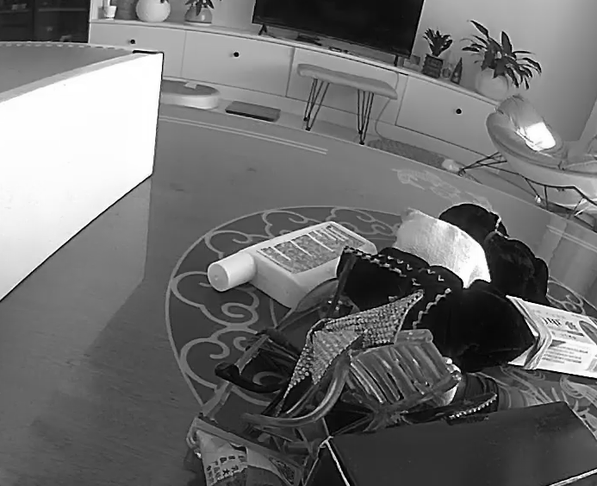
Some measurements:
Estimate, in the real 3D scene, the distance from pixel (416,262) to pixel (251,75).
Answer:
273.7 cm
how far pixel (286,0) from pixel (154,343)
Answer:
291.7 cm
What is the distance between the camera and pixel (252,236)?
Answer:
35.1 cm
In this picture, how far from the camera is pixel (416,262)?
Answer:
27.3 cm
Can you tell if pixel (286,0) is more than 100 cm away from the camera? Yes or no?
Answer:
Yes
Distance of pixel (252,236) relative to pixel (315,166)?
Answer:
18.3 cm
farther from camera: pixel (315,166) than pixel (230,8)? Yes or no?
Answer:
No
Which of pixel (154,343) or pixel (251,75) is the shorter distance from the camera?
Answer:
Pixel (154,343)
